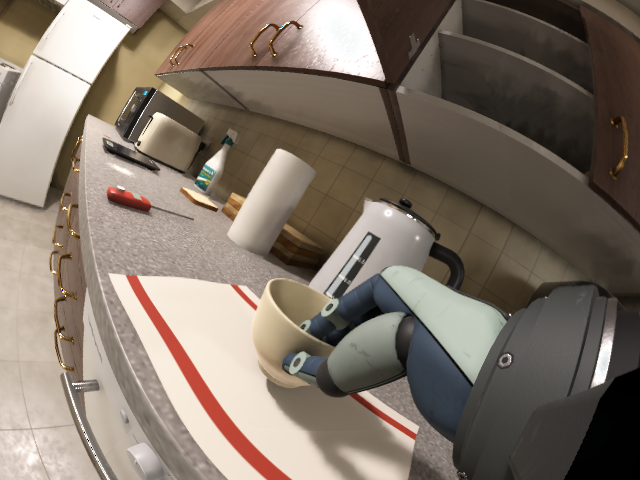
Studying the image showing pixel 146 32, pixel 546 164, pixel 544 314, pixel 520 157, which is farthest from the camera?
pixel 146 32

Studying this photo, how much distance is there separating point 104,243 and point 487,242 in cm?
77.6

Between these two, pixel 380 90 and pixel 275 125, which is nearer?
pixel 380 90

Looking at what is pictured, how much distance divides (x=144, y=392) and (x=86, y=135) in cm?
87.5

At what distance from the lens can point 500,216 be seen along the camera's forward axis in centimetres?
54.4

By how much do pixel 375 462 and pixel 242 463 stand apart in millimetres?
110

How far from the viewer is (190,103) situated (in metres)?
1.352

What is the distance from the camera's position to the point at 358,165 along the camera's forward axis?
748 mm

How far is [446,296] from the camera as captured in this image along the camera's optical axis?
0.072 meters

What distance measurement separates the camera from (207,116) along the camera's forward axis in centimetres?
119.5

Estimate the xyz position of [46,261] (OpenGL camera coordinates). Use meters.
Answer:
(-1.691, -0.133, -0.807)

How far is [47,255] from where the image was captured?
33.17 inches

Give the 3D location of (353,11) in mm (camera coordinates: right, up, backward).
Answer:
(90, 615, -446)

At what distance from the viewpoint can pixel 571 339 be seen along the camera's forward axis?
0.024 m

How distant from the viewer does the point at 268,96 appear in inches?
28.89

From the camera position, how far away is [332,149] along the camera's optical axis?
0.798m

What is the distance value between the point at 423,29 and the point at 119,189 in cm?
62.7

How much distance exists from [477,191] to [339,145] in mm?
472

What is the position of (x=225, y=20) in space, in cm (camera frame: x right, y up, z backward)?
(-46.6, 108.1, -78.7)

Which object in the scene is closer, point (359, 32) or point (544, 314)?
point (544, 314)

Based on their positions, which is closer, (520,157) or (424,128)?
(520,157)

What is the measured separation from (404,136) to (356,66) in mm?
206

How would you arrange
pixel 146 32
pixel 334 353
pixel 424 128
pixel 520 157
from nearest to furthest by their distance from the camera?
pixel 334 353, pixel 520 157, pixel 424 128, pixel 146 32
